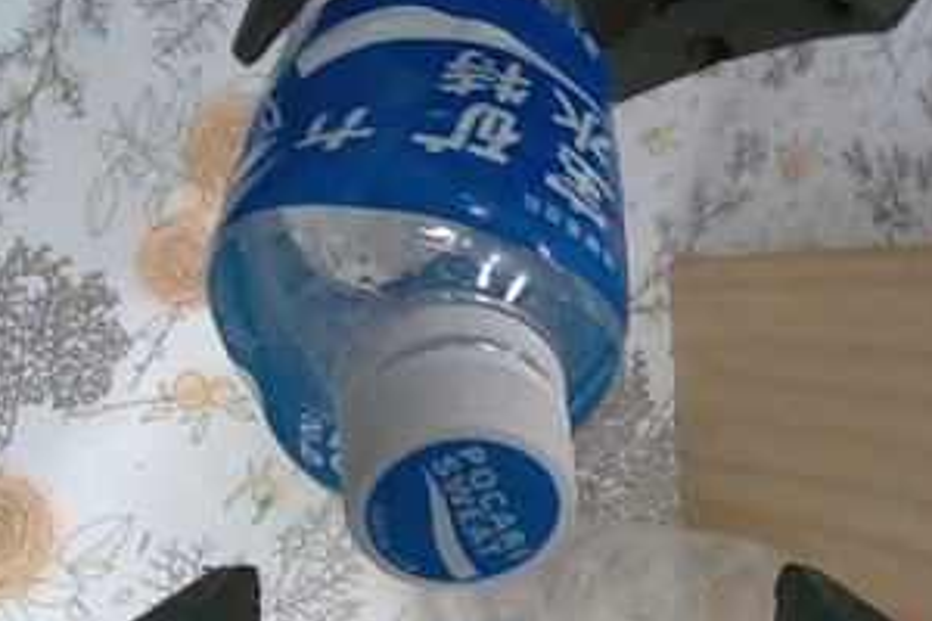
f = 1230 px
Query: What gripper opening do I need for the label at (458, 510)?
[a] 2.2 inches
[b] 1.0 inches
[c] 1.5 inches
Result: b
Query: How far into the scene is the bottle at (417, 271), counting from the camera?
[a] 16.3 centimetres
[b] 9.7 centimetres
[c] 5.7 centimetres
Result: a
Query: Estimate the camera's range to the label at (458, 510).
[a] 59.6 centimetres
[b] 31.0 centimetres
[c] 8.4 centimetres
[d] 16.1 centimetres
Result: d
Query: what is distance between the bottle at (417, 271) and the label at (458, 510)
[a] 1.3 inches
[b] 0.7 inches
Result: a
